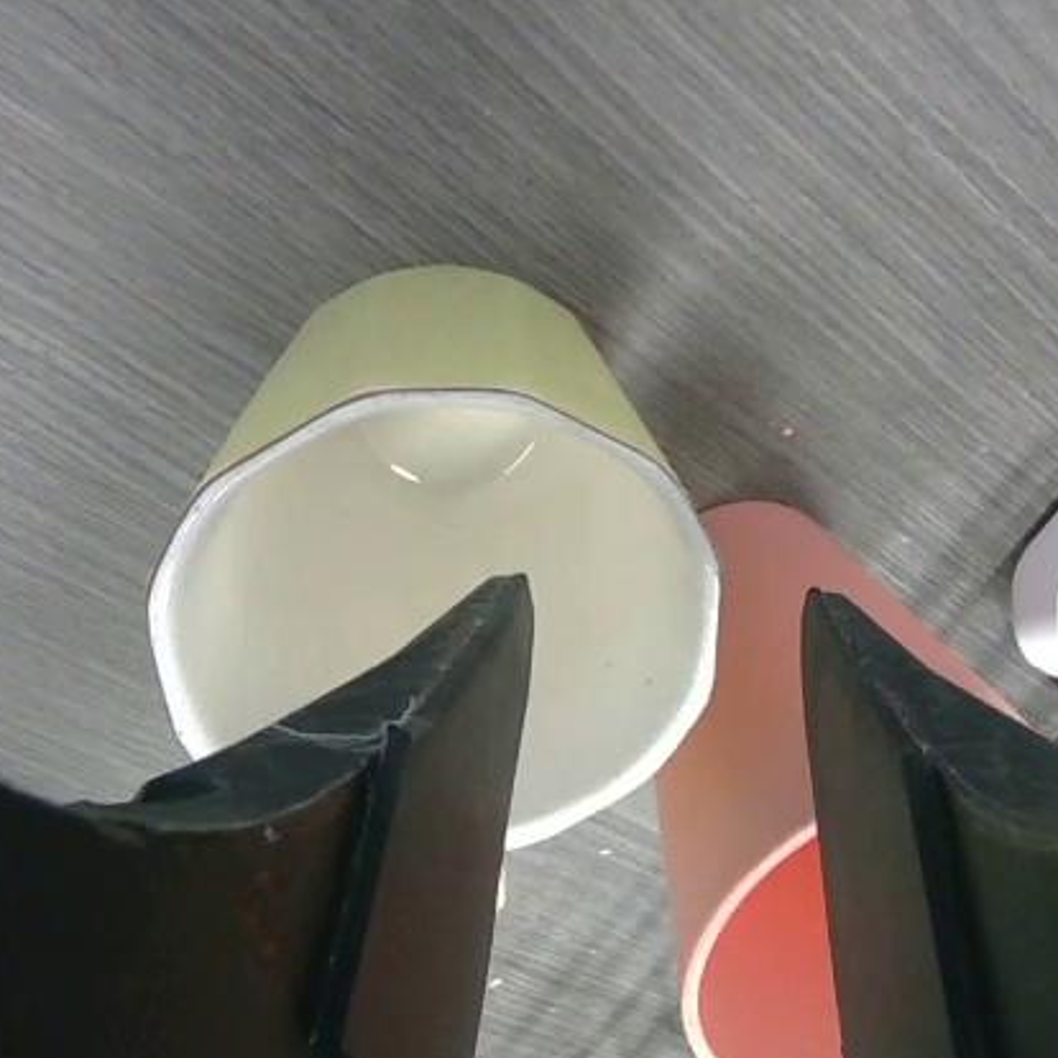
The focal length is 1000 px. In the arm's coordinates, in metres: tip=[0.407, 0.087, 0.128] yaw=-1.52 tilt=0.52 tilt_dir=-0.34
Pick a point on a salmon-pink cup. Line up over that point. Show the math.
Salmon-pink cup: at (737, 796)
Going straight down, the gripper lands at: (650, 572)
Error right in the image ≈ 0.015 m
Error up in the image ≈ -0.044 m
Image right, in the arm's axes = (cos(yaw), sin(yaw)) = (cos(-1.52), sin(-1.52)) = (0.051, -0.999)
Image up, in the arm's axes = (-sin(yaw), cos(yaw)) = (0.999, 0.051)
Move = error right × image right + error up × image up = 0.015 × (0.051, -0.999) + (-0.044) × (0.999, 0.051) = (-0.043, -0.017) m
Target = tip + move = (0.407, 0.087) + (-0.043, -0.017) = (0.364, 0.070) m
Length of the move = √((-0.043)² + (-0.017)²) = 0.046 m
Lined up before the move (within 0.02 m)? 0.046 ≥ 0.02, so no
